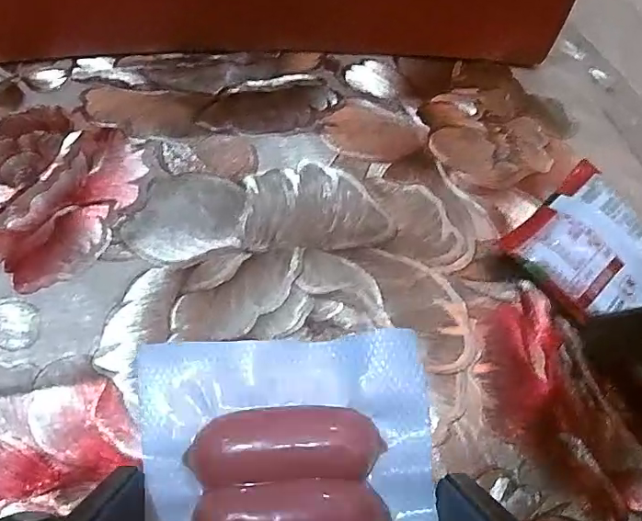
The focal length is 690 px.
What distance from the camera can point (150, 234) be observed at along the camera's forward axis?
22.0cm

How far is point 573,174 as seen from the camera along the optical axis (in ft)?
0.820

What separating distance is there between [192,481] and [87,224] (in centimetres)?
10.8

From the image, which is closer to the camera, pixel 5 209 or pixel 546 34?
pixel 5 209

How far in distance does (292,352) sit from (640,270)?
142 mm

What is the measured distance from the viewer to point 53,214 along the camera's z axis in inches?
8.61

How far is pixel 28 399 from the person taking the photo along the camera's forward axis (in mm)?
184

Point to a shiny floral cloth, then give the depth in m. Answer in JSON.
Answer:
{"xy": [65, 202], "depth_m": 0.222}

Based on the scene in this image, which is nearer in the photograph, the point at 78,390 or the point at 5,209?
the point at 78,390

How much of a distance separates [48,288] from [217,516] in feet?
0.340

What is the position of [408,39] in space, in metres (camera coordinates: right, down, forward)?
(0.038, -0.095, 0.282)

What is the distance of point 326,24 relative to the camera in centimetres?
26.9

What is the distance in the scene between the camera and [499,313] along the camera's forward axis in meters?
0.227

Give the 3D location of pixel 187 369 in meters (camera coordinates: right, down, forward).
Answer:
(-0.031, 0.026, 0.157)

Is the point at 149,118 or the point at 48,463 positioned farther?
the point at 149,118

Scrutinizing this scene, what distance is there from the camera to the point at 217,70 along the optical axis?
0.880 ft

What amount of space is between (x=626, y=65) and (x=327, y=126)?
180mm

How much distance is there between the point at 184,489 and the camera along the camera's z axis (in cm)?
14.4
